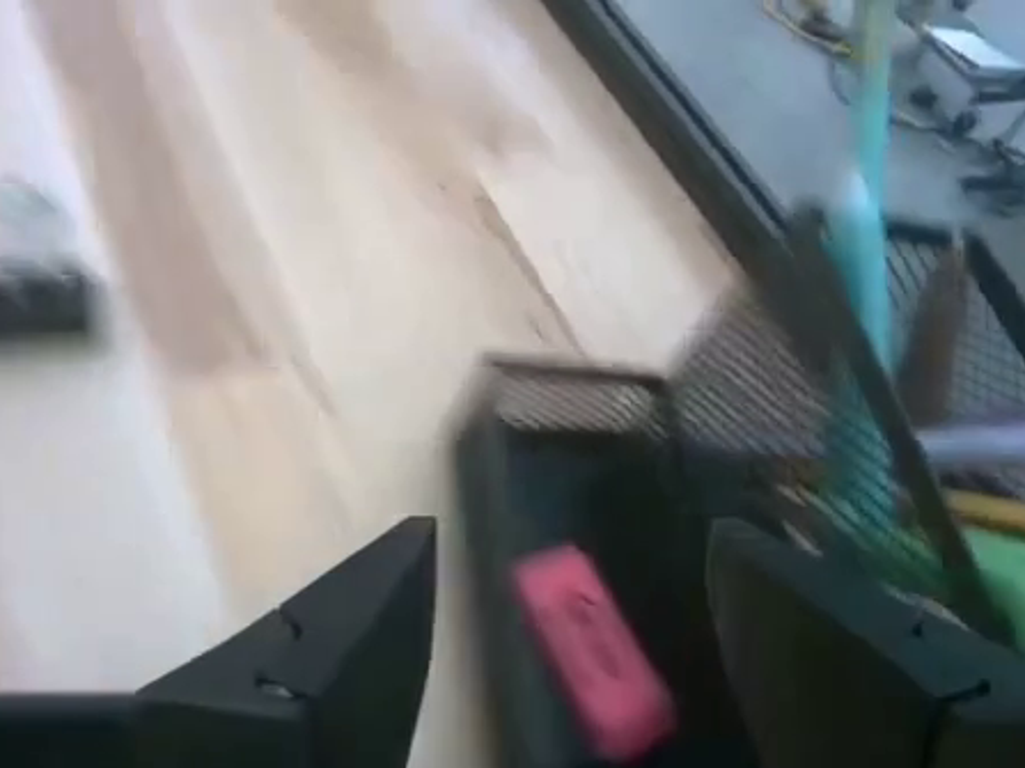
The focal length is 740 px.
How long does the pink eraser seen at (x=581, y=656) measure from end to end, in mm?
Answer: It measures roughly 55 mm.
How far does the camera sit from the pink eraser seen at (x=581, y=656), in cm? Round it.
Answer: Close to 18 cm.
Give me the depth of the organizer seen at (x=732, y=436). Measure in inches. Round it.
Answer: Maybe 7 in.
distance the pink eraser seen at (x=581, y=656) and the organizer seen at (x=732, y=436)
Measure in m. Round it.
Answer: roughly 0.07 m
